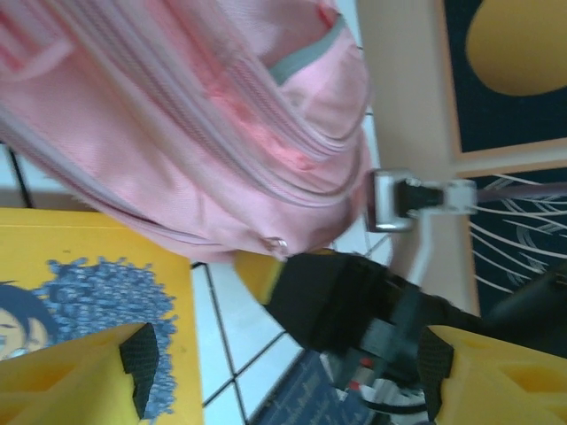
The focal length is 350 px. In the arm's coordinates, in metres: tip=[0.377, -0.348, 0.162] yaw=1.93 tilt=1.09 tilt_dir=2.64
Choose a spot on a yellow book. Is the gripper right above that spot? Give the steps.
Yellow book: pixel (81, 276)
Going straight down, the gripper lands at: (67, 310)
Error right in the picture ≈ 0.006 m
Error up in the picture ≈ 0.016 m
Picture right, in the arm's axes = (cos(yaw), sin(yaw)) = (cos(1.93), sin(1.93)) = (-0.352, 0.936)
Picture up, in the arm's axes = (-sin(yaw), cos(yaw)) = (-0.936, -0.352)
Move = error right * picture right + error up * picture up = 0.006 * (-0.352, 0.936) + 0.016 * (-0.936, -0.352) = (-0.017, 0.000) m
New position = tip + move = (0.377, -0.348) + (-0.017, 0.000) = (0.360, -0.348) m
Distance to move = sqrt((-0.017)^2 + 0.000^2) = 0.017 m
Lined up (within 0.02 m)? 0.017 < 0.02, so yes
